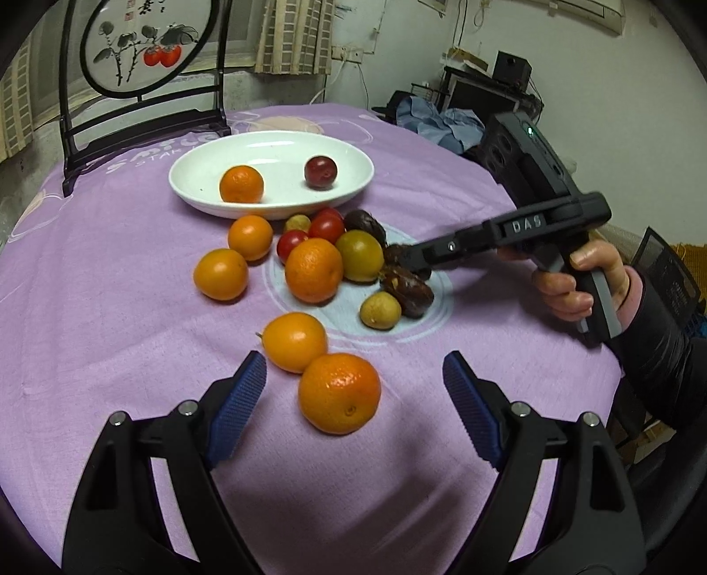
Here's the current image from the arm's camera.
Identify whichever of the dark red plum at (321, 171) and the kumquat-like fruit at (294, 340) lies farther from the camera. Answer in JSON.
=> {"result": "dark red plum"}
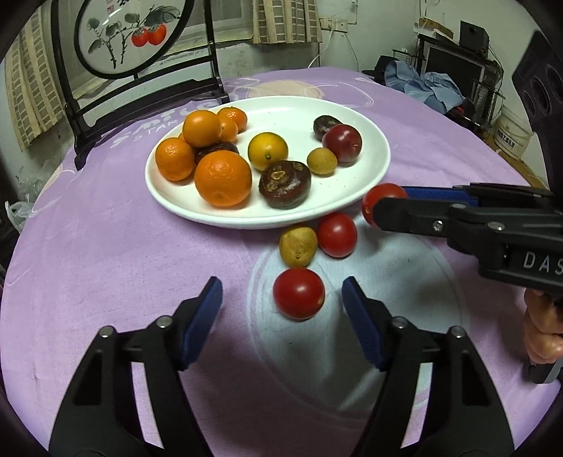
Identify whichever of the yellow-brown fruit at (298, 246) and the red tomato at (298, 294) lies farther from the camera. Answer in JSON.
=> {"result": "yellow-brown fruit"}
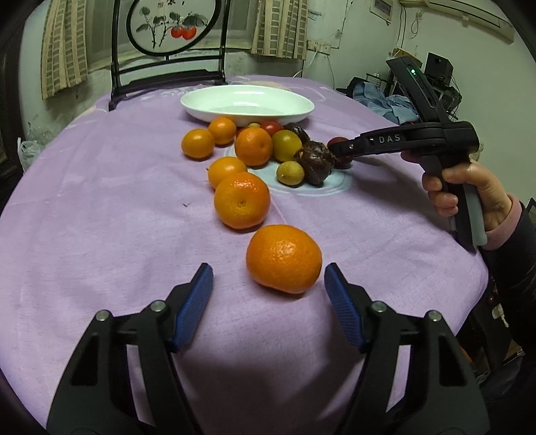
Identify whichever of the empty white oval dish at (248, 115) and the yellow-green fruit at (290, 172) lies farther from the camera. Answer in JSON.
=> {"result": "empty white oval dish"}
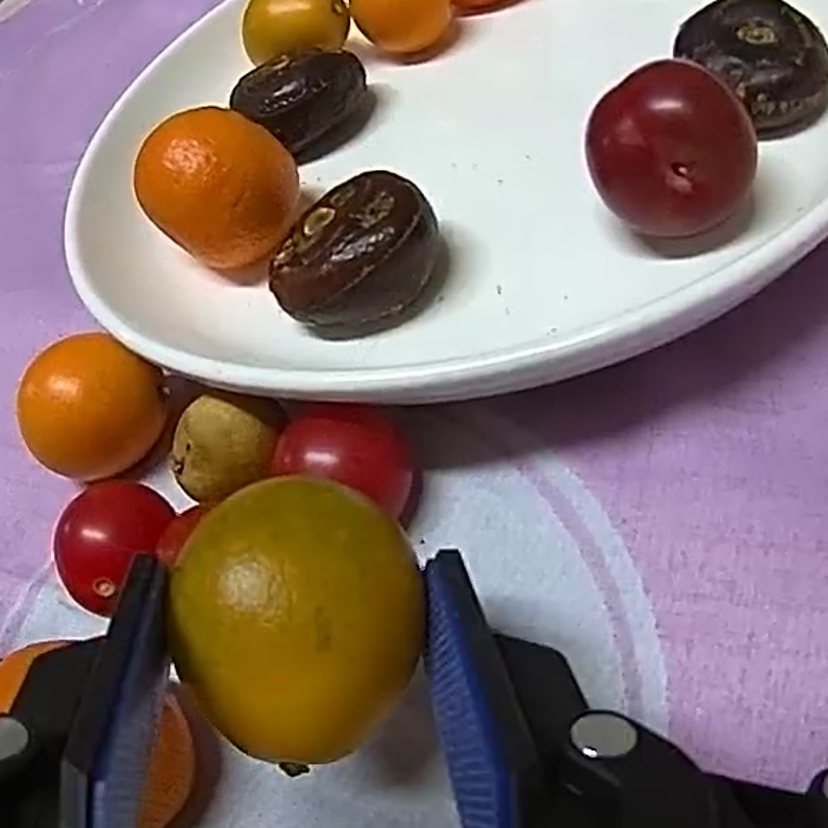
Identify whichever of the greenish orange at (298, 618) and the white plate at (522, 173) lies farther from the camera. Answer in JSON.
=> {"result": "white plate"}
